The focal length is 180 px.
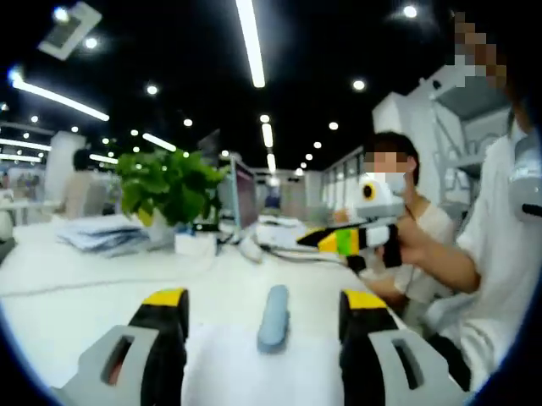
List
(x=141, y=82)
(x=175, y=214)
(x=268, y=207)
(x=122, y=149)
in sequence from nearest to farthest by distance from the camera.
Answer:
(x=175, y=214) → (x=141, y=82) → (x=122, y=149) → (x=268, y=207)

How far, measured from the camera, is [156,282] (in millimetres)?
233

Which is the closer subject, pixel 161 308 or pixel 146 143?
pixel 161 308

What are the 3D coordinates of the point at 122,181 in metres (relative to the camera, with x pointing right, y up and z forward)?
(-0.377, 0.073, 0.341)

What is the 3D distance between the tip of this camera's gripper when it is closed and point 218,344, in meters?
0.10

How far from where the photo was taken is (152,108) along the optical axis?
297.3 centimetres

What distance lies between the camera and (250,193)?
28.26 inches

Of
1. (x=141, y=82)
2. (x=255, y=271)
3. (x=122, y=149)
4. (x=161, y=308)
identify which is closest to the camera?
(x=161, y=308)

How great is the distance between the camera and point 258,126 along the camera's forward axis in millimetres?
4275

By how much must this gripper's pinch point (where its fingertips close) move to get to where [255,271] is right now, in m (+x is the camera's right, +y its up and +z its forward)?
(-0.027, -0.073, 0.220)

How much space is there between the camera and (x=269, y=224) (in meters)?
0.91

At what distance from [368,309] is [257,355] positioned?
116 millimetres

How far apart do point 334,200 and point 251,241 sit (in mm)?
5549

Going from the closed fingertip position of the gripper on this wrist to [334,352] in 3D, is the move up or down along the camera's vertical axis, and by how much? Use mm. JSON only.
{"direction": "down", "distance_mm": 89}

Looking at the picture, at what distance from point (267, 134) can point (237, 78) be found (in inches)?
88.15

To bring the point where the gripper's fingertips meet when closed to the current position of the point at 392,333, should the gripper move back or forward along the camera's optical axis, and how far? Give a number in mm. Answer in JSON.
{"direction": "back", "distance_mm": 73}

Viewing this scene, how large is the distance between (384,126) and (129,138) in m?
6.51

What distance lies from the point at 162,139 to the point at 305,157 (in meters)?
4.72

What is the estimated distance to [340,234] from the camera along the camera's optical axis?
0.20m

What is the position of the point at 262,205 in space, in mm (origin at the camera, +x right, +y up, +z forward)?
(-273, 153, 6583)

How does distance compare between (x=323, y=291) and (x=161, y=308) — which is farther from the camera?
(x=323, y=291)

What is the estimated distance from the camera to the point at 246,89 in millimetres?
2728

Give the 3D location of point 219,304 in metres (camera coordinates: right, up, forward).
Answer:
(-0.068, -0.127, 0.212)

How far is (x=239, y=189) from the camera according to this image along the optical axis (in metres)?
0.55

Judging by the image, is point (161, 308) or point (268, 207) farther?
point (268, 207)

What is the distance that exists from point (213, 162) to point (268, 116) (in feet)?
8.36

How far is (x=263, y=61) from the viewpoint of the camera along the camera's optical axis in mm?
1987
